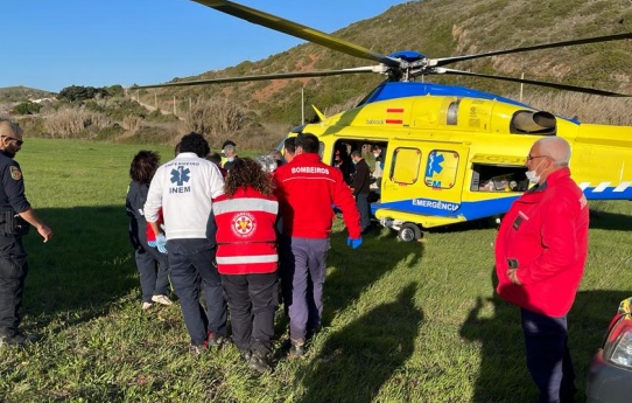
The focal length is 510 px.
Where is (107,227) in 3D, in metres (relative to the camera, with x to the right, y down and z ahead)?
(-3.90, 0.48, 9.38)

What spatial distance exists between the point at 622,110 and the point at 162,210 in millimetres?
20395

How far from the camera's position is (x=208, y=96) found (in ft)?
195

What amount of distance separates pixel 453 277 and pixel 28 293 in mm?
5145

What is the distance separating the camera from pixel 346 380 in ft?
12.8

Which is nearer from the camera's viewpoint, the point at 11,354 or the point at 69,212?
the point at 11,354

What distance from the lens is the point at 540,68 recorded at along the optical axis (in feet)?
128

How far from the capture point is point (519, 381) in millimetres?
4033

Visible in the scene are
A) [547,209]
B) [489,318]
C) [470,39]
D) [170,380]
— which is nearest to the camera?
[547,209]

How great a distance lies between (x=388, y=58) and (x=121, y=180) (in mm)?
10774

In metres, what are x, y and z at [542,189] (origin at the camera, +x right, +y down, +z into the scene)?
(1.38, -0.07, 3.17)

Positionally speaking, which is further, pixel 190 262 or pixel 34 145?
pixel 34 145

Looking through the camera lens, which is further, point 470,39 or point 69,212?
point 470,39

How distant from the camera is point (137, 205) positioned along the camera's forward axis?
16.8ft

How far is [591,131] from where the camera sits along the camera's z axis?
8.05 meters

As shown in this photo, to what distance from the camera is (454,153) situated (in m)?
8.70

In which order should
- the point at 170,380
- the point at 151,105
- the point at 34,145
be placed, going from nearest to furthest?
1. the point at 170,380
2. the point at 34,145
3. the point at 151,105

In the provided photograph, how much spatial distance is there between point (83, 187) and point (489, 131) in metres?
11.1

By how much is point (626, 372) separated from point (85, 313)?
467 centimetres

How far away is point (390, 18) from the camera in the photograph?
71.5 metres

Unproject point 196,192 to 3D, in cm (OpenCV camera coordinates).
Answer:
(-99, -8, 415)

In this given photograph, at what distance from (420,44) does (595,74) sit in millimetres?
22400

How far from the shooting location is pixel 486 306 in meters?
5.66
